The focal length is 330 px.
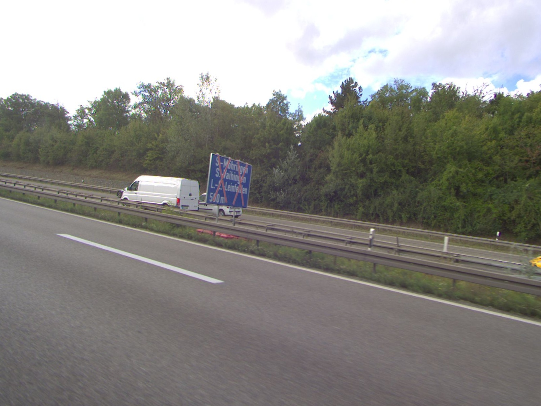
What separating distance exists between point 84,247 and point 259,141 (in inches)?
1201

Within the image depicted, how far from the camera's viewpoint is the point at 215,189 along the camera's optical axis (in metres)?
13.9

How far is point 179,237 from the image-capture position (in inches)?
489

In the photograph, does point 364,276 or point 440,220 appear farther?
point 440,220

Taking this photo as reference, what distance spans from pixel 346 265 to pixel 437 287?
2.56 m

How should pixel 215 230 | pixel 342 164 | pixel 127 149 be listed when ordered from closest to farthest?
pixel 215 230 < pixel 342 164 < pixel 127 149

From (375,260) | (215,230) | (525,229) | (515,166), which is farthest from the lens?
(515,166)

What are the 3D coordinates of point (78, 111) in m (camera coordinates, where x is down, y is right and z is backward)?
(-17.55, -38.00, -68.36)

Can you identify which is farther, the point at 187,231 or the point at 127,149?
the point at 127,149

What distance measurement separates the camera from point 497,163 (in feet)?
90.8

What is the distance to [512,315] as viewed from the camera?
6.60 m

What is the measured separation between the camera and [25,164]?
65.6 metres

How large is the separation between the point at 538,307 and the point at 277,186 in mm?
28047

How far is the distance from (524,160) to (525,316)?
27.4m

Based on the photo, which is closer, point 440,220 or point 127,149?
point 440,220

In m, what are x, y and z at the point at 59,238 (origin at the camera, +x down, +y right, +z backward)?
(0.88, -5.47, -8.83)

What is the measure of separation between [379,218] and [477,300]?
76.1 ft

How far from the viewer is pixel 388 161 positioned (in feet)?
102

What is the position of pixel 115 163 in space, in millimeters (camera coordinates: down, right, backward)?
(-5507, -22872, -50263)

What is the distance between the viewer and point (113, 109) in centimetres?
6287

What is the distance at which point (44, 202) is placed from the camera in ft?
61.2

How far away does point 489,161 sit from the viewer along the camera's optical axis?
28329 mm

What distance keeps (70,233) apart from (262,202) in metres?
26.8
